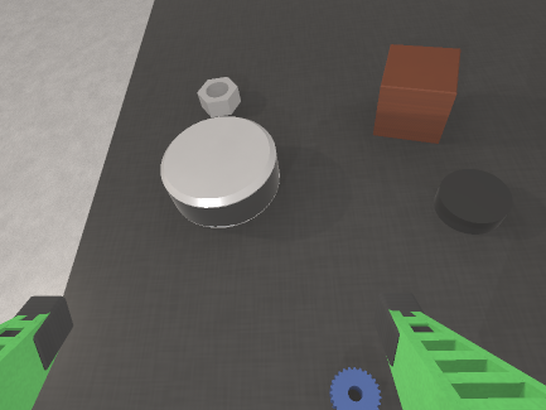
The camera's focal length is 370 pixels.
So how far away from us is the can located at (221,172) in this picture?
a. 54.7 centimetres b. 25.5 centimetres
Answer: b
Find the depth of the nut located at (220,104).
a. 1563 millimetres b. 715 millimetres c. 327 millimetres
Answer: c
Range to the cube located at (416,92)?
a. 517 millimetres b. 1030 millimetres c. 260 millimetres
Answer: c
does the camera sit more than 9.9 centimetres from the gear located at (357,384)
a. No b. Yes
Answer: b
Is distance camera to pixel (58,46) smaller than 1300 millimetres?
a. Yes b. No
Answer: b
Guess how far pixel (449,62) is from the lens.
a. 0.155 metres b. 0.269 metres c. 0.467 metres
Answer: b
